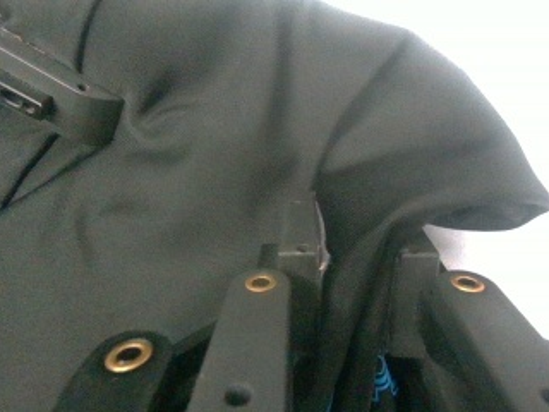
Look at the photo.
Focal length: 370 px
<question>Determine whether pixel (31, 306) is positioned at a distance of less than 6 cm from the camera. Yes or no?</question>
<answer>no</answer>
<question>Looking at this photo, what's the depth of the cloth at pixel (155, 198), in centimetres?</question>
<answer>13.0</answer>
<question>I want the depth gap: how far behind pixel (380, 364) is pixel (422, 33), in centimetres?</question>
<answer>6.7</answer>
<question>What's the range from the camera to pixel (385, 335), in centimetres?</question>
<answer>7.9</answer>
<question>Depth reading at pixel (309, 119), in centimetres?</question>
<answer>11.0</answer>
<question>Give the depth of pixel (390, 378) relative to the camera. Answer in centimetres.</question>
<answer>7.8</answer>
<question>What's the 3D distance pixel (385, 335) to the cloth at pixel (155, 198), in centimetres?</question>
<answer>8.7</answer>
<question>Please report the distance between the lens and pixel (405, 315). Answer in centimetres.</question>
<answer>7.6</answer>
